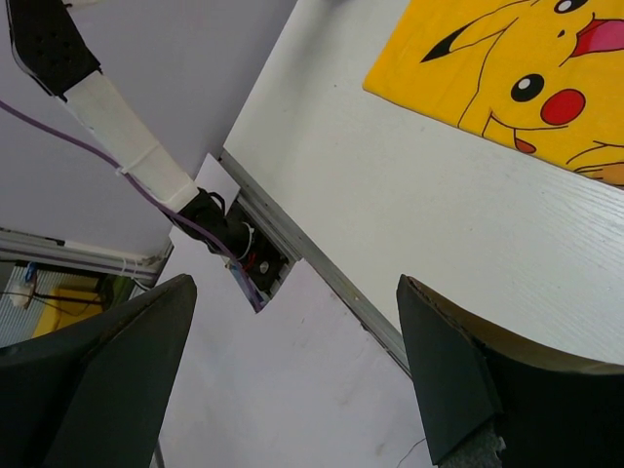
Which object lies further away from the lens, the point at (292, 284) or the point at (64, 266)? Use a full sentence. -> Between the point at (292, 284) and the point at (64, 266), the object deeper in the scene is the point at (64, 266).
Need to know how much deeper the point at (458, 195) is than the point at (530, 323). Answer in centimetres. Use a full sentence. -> The front-to-back separation from the point at (530, 323) back to the point at (458, 195) is 8 centimeters.
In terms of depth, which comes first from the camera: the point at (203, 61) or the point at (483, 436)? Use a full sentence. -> In the comparison between the point at (203, 61) and the point at (483, 436), the closer to the camera is the point at (483, 436).
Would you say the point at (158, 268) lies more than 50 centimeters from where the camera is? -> yes
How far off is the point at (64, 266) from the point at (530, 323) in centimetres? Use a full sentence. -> The real-world distance between the point at (530, 323) and the point at (64, 266) is approximately 85 centimeters.
